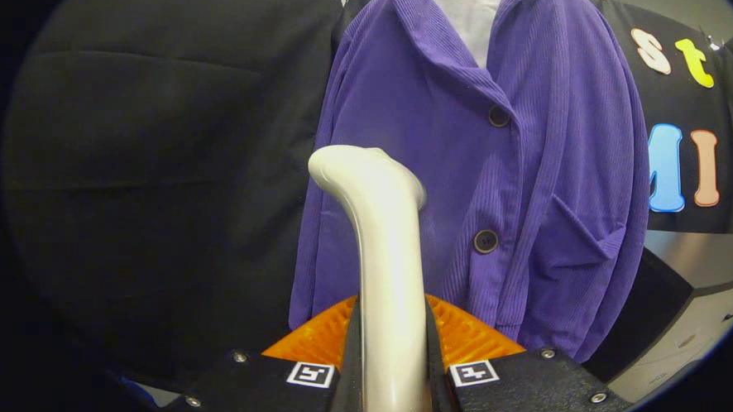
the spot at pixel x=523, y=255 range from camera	18cm.
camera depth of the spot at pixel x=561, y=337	18cm.
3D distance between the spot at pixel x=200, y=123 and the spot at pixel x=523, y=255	72cm.
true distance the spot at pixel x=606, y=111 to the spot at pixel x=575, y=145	6cm.
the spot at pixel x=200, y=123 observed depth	57cm.
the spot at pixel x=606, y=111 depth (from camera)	16cm.
